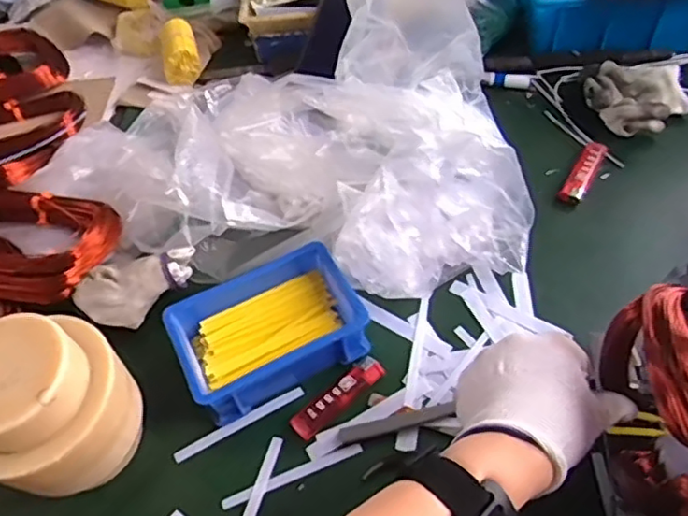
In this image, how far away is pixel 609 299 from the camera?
0.543m

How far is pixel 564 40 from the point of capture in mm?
729

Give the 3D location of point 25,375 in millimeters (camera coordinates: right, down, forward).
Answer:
(-201, 74, 391)

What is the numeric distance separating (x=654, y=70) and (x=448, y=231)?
35.8 centimetres

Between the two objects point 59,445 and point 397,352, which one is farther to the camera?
point 397,352

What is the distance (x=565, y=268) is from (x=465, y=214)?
11.2 centimetres

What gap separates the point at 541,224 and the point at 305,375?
0.270 meters

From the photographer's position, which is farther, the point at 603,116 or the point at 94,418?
the point at 603,116

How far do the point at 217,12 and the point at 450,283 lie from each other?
499 millimetres

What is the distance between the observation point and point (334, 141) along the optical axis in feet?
1.952

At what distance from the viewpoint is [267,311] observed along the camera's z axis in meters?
0.522

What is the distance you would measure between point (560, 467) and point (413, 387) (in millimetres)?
196

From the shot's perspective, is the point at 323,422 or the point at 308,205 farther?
the point at 308,205

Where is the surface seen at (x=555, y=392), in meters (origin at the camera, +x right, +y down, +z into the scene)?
(0.116, 0.074, 0.336)

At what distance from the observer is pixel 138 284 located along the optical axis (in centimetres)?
52.9

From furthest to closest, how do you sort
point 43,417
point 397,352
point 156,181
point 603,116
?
1. point 603,116
2. point 156,181
3. point 397,352
4. point 43,417

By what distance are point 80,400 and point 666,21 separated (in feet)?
2.371

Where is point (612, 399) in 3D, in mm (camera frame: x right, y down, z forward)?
(168, 89, 382)

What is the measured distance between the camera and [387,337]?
529 mm

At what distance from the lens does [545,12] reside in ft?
2.297

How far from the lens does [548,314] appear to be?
0.529 m

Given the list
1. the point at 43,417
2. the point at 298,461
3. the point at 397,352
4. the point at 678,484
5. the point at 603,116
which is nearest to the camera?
the point at 678,484

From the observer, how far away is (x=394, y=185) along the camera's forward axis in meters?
0.504
